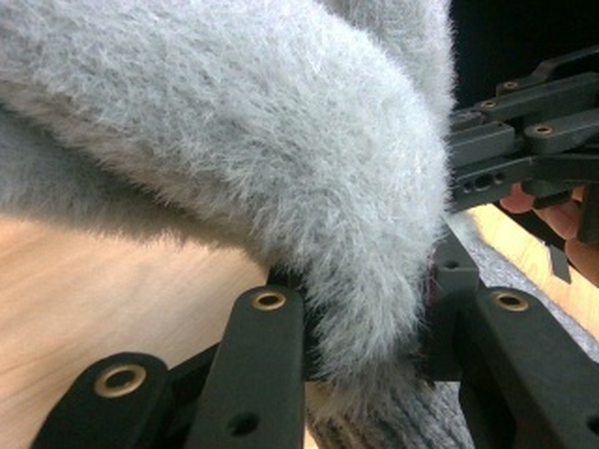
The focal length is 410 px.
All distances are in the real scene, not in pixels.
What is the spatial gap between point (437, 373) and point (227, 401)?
4.9 cm

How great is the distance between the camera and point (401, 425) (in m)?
0.09

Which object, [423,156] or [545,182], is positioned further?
[545,182]

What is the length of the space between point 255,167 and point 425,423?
0.210 feet

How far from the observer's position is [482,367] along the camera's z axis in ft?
0.22

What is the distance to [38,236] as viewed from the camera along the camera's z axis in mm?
231

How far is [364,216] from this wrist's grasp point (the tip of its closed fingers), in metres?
0.04

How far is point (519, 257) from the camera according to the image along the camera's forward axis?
1.262ft

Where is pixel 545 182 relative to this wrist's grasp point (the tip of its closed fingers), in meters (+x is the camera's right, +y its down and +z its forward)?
(0.058, -0.020, 0.006)

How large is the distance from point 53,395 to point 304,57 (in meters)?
0.19

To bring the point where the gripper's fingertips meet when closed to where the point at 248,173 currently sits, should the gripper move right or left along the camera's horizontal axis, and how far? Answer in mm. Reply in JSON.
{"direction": "left", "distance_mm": 27}

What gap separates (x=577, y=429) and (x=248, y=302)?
0.05 meters

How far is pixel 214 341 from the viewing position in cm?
22.8

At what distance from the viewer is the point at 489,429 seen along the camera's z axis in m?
0.06

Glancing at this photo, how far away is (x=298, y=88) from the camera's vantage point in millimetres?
77

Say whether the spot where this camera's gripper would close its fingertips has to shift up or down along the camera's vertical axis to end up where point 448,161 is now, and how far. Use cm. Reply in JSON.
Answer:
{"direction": "up", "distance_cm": 2.7}

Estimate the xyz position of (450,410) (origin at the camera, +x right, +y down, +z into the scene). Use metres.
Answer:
(0.033, 0.041, 0.086)

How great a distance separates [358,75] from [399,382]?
0.06 m

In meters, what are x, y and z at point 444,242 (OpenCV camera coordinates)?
(0.032, 0.004, 0.088)

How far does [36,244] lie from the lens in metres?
0.23

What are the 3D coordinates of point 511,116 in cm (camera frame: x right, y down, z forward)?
(7.8, -4.0, 14.3)

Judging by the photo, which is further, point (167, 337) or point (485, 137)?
point (167, 337)

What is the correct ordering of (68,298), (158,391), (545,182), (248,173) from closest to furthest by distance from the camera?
1. (158,391)
2. (248,173)
3. (545,182)
4. (68,298)

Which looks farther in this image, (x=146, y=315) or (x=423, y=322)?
(x=146, y=315)

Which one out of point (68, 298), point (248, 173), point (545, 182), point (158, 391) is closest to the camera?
point (158, 391)

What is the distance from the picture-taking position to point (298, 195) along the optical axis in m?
0.08

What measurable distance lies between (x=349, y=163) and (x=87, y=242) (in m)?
0.21
